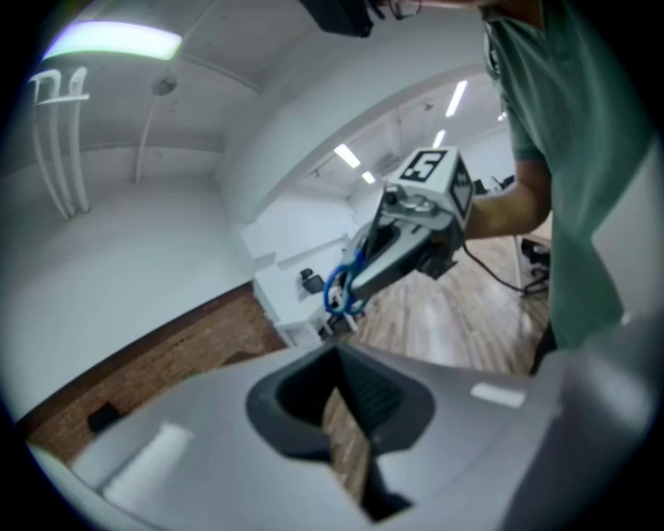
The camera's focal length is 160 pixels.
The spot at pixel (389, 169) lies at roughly 5.36 m from the camera.
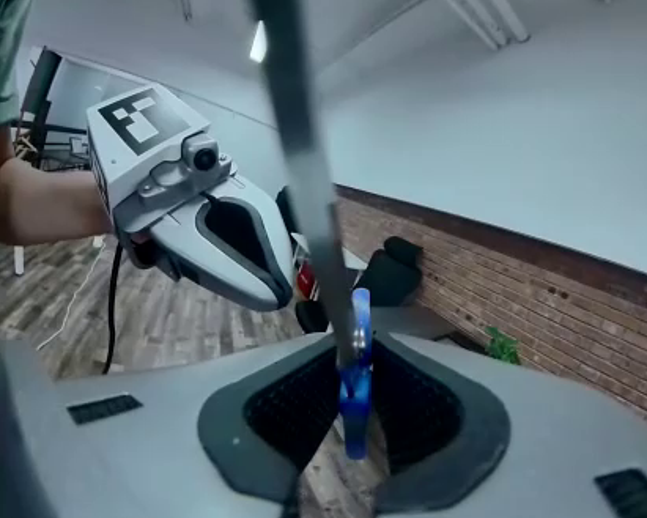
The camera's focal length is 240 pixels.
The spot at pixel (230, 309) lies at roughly 2.18 m from the camera.
